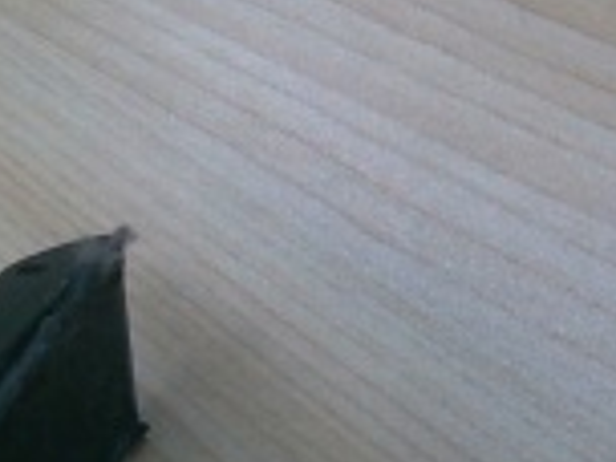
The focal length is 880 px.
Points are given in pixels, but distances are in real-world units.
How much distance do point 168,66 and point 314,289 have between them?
4.3 centimetres

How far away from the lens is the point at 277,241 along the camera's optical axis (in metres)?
0.121

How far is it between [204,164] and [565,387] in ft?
0.192

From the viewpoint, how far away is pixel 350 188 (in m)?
0.124

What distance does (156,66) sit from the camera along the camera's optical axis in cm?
13.6

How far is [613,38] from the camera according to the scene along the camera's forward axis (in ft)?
0.436

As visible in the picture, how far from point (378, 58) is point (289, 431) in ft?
0.191

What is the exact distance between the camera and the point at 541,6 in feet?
0.449

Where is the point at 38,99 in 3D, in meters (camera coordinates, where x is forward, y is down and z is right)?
(0.135, -0.020, -0.040)

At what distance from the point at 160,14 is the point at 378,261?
55mm

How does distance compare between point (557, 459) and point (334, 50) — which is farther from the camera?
point (334, 50)

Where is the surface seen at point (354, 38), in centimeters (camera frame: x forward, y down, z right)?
(13.6, -3.0, 0.8)

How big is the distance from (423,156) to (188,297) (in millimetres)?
38

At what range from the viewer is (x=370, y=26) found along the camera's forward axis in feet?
0.451

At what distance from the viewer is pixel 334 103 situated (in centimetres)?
13.1

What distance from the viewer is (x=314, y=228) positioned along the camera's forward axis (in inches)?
4.79

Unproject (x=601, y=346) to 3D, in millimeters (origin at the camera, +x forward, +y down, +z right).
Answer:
(111, 15, 38)

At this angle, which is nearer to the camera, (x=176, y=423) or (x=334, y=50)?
(x=176, y=423)

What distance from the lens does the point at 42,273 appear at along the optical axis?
83 millimetres
